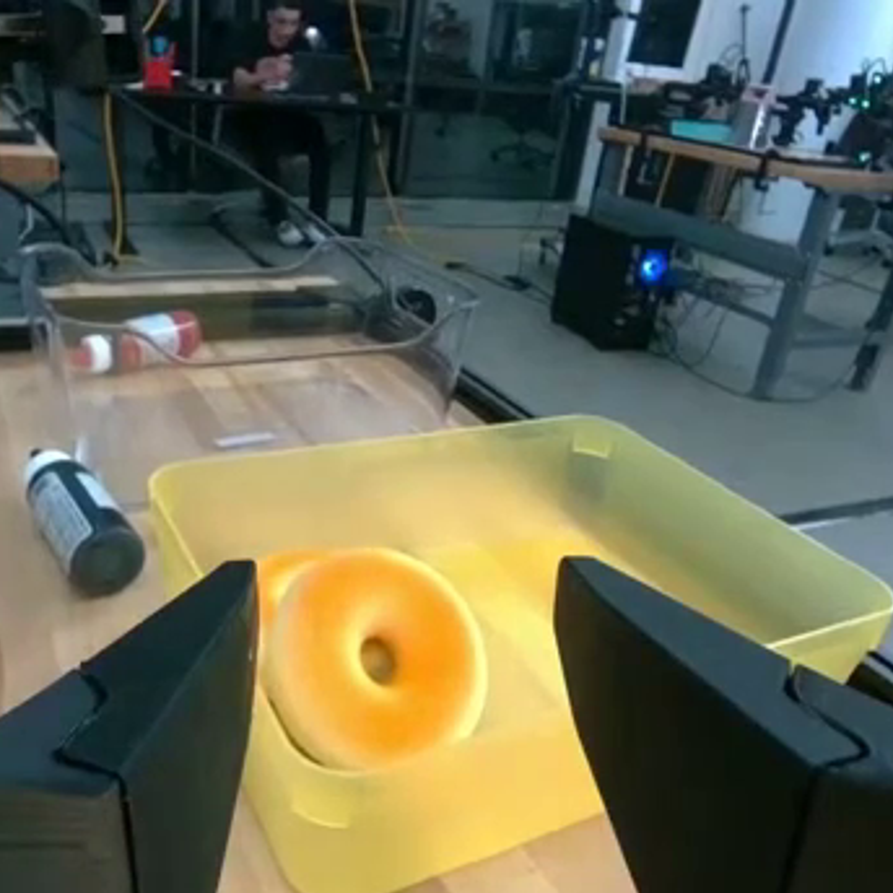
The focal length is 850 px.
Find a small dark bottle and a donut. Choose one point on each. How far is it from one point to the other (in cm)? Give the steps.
Small dark bottle: at (81, 523), depth ≈ 38.1 cm
Donut: at (369, 665), depth ≈ 30.1 cm
Gap across the image ≈ 13.5 cm
Depth gap = 38.1 − 30.1 = 8.0 cm
Distance = √(gap across the image² + depth gap²) = √(13.5² + 8.0²) = 15.7 cm
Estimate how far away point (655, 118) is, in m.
3.49
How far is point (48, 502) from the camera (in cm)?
40.4
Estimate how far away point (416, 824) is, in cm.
24.8
